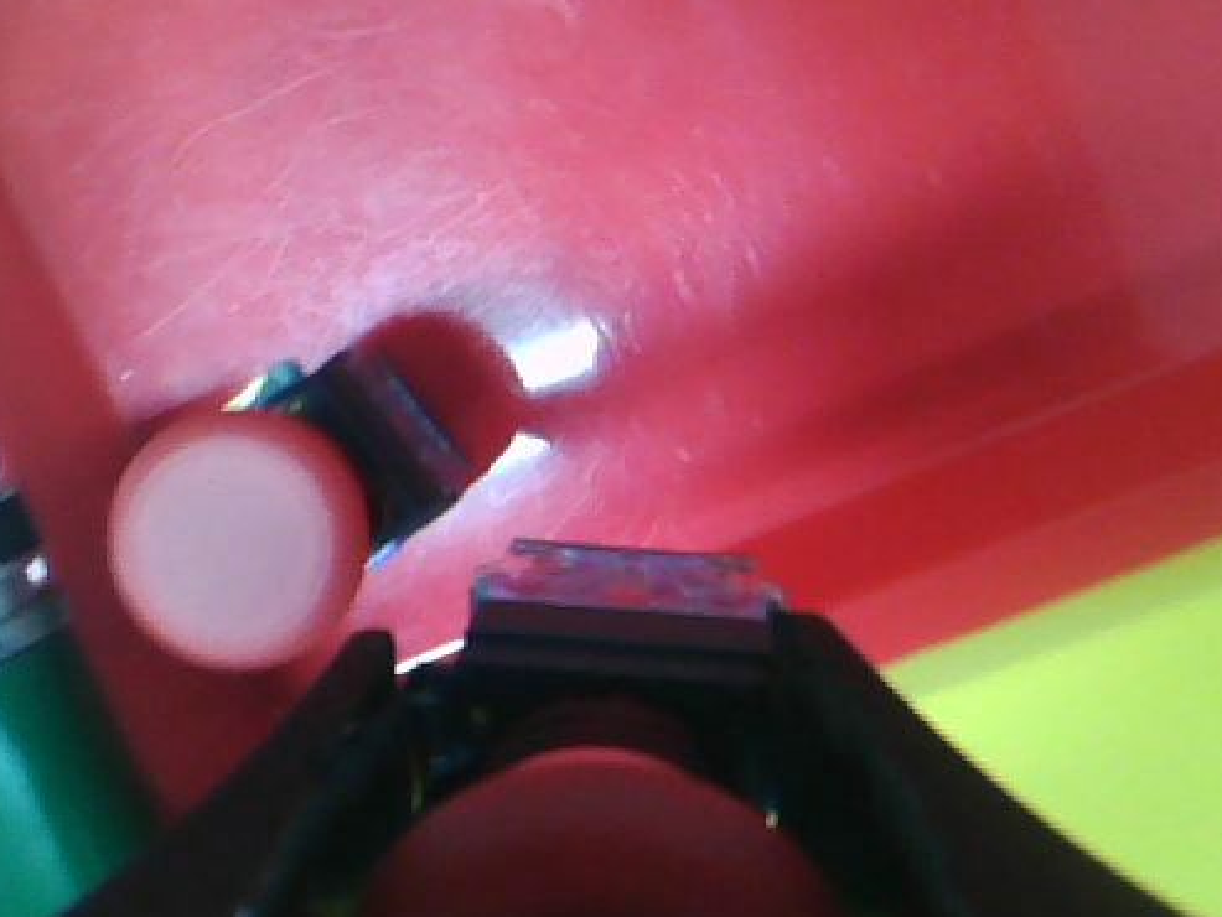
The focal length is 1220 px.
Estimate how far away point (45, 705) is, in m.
0.20
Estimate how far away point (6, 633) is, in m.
0.20
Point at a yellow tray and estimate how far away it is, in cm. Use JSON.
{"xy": [1183, 737], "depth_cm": 24.7}
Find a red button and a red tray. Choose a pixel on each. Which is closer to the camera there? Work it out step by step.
Red button: at (586, 873), depth: about 8.1 cm
Red tray: at (663, 120), depth: about 24.2 cm
Compare the depths: 8.1 < 24.2
Closer: red button
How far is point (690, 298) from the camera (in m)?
0.25
